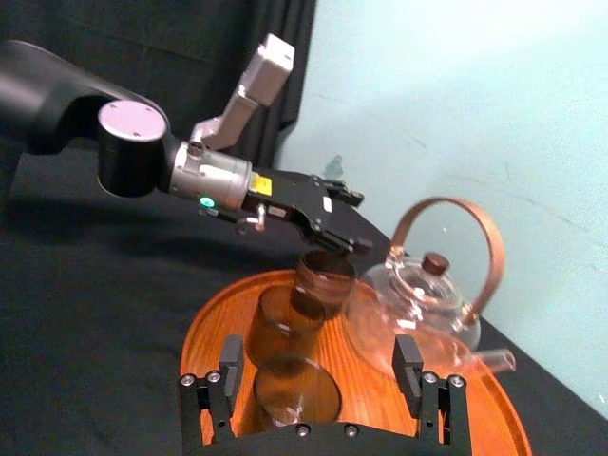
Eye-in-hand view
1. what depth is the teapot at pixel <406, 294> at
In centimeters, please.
roughly 38.3 cm
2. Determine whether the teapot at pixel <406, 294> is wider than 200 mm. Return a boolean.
false
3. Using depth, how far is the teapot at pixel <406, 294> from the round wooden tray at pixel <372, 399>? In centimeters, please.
roughly 10.7 cm
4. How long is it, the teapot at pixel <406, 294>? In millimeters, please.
roughly 191 mm
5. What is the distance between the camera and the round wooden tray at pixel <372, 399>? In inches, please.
roughly 14.0 in
